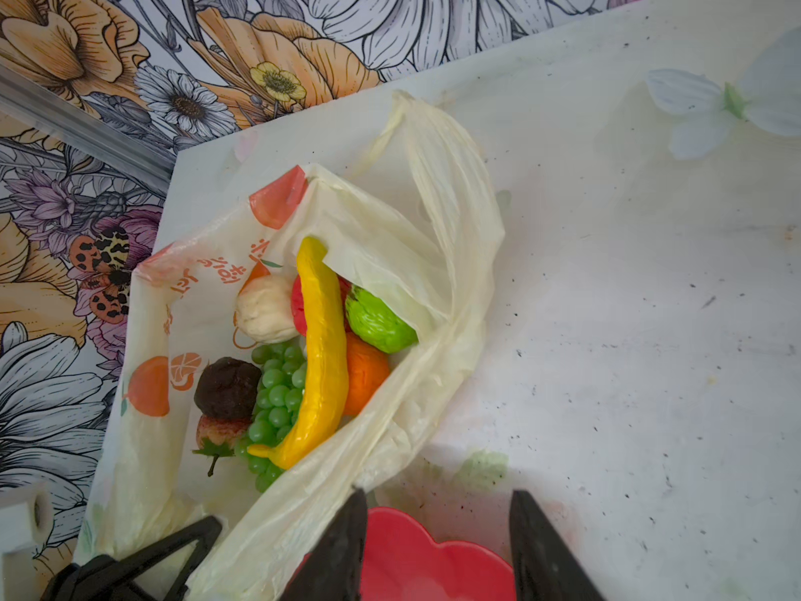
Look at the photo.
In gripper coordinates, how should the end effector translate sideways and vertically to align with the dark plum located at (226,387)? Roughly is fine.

0.19 meters to the left / 0.10 meters down

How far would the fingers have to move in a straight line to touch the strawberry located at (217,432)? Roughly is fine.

~0.30 meters

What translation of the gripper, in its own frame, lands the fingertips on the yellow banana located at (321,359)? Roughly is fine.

0.09 meters to the left / 0.06 meters down / 0.16 meters forward

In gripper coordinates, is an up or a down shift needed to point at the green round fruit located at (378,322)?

down

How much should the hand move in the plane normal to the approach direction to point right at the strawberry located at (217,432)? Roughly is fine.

0.20 meters to the left / 0.14 meters down

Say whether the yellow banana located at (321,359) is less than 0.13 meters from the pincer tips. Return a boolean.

false

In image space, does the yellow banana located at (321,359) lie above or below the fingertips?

above

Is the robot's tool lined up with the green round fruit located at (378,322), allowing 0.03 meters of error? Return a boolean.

false

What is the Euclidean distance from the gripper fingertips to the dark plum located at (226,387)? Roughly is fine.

~0.29 meters

